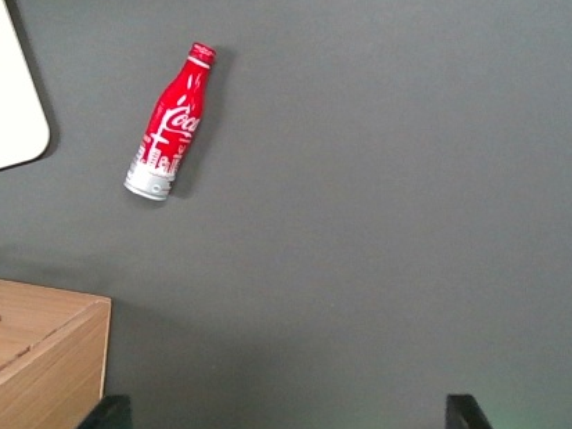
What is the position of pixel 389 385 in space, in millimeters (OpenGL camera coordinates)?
(138, -228, -699)

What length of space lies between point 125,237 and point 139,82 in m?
0.194

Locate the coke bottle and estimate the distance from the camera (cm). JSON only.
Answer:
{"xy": [173, 122], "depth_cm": 63.0}

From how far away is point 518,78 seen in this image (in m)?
0.630

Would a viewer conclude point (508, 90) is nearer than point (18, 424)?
No

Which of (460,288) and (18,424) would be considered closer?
(18,424)

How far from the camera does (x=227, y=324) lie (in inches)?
27.52

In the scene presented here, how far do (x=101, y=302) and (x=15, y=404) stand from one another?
0.670 ft

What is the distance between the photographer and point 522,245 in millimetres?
660

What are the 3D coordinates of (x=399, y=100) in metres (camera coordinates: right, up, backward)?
(0.138, 0.139, -0.643)

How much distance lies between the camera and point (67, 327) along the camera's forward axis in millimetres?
599

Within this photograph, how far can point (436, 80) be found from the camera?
2.090ft

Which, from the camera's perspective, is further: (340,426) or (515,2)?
(340,426)

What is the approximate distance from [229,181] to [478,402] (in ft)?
1.443

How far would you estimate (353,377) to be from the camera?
0.700m

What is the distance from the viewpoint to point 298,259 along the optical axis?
68.0cm

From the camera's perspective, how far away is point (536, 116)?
636 mm

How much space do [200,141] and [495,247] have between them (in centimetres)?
39.3
